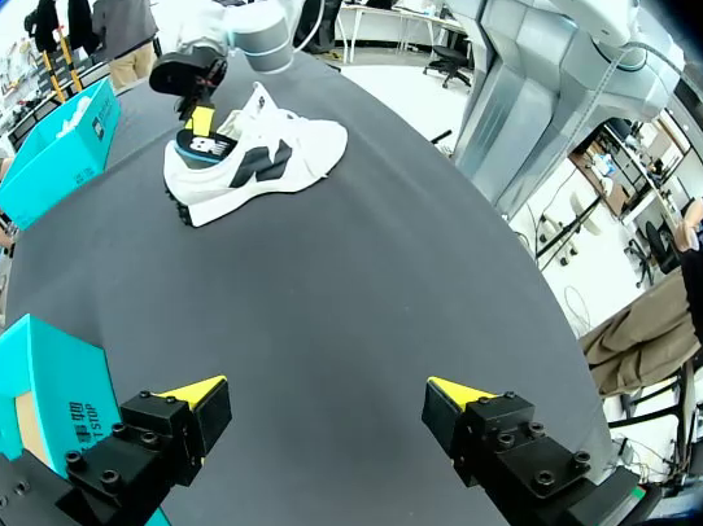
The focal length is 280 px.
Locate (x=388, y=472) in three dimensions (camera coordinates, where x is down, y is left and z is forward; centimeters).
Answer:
(22.4, -4.5, 23.1)

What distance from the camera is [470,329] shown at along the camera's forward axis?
32.7cm

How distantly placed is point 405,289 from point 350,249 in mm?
88

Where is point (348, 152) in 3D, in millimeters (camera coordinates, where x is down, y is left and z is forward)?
(-197, 3, 460)

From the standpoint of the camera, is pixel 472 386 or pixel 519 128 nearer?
pixel 472 386

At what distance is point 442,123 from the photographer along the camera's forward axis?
201.4cm

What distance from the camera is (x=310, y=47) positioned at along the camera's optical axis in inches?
95.32

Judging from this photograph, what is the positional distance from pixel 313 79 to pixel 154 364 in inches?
28.95

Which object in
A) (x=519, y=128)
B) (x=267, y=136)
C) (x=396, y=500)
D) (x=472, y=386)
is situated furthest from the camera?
(x=519, y=128)

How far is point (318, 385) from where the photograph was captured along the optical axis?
27.0cm

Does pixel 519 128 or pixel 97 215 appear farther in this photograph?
pixel 519 128

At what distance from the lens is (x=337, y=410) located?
260 mm

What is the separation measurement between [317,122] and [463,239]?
0.297m

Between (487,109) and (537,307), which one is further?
(487,109)

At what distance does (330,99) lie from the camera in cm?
56.2

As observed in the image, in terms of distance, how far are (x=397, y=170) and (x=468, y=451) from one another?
0.444 m

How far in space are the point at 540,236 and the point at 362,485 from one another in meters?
1.859

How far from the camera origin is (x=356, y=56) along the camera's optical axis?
2.684m

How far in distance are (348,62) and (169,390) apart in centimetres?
334.0

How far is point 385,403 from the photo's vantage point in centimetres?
27.0

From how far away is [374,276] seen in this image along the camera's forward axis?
34.4 centimetres

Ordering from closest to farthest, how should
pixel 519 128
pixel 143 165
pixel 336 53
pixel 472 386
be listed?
pixel 472 386
pixel 143 165
pixel 519 128
pixel 336 53

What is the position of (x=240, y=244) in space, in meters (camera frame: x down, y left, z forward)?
(-0.026, 0.146, 0.340)
